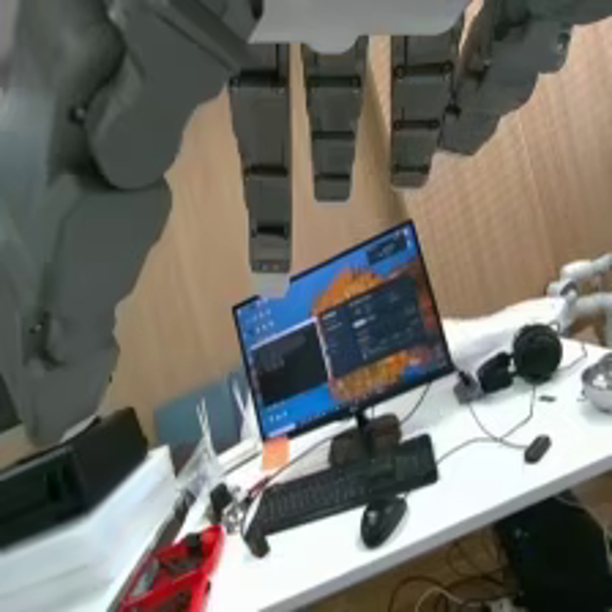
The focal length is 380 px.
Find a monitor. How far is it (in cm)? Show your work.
Pixel: (351, 331)
Endpoints: (250, 374), (433, 295)
Apparent size = √((433 − 250)² + (374 − 295)²) = 199 px
Physical size ≈ 53.7 cm
Depth = focal length × physical size / apparent size = 380 × 53.7 / 199 = 102.5 cm
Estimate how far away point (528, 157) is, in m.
2.48
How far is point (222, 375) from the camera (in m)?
2.81
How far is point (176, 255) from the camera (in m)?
2.77
